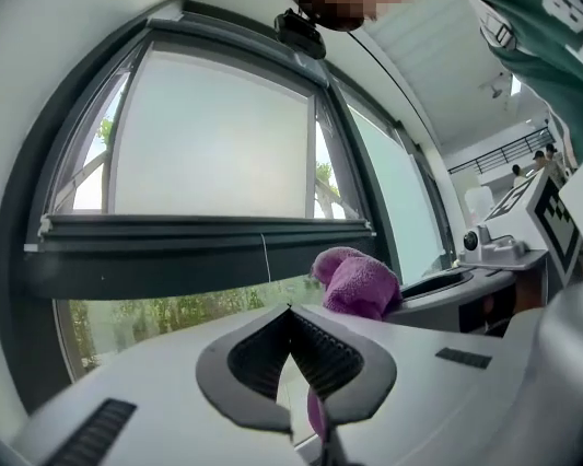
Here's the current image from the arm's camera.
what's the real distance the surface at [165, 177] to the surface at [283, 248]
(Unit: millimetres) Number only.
372

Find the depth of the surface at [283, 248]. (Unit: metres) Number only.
0.324

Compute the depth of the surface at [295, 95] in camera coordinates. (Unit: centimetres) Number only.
63.7

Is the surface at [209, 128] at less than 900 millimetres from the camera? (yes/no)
yes

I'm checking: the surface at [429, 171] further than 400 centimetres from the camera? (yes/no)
no

